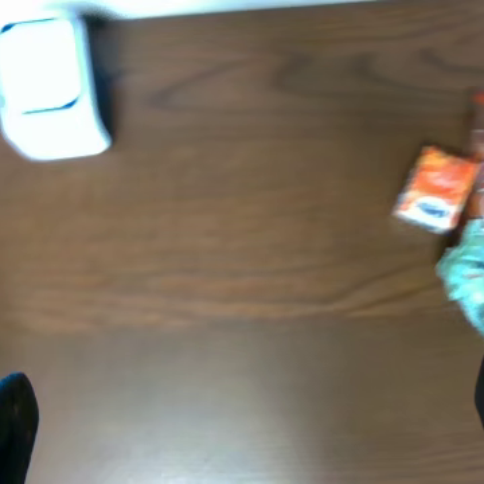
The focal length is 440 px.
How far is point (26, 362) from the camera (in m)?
0.443
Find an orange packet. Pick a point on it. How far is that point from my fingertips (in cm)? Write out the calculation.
Where the fingertips would meet: pixel (242, 400), depth: about 9.5 cm
Orange packet: pixel (430, 202), depth: about 41.9 cm
Forward = object depth - fingertip depth = 41.9 - 9.5 = 32.4 cm
Right of the fingertips: about 18.1 cm
Down from the fingertips: about -7.1 cm
Total distance = sqrt(forward^2 + right^2 + down^2) = sqrt(32.4^2 + 18.1^2 + (-7.1)^2) = 37.8 cm
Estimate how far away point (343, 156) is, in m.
0.464
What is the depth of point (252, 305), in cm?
44.2
